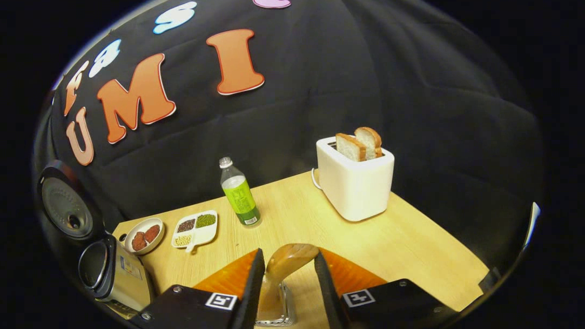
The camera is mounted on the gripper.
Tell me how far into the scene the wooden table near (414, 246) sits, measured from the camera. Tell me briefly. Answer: That's 25.2 cm.
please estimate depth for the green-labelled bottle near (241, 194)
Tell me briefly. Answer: 38.2 cm, roughly.
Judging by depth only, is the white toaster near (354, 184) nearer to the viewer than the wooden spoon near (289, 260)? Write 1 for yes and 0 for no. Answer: 0
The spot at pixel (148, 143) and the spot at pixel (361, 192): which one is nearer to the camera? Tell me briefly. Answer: The spot at pixel (361, 192) is the nearer one.
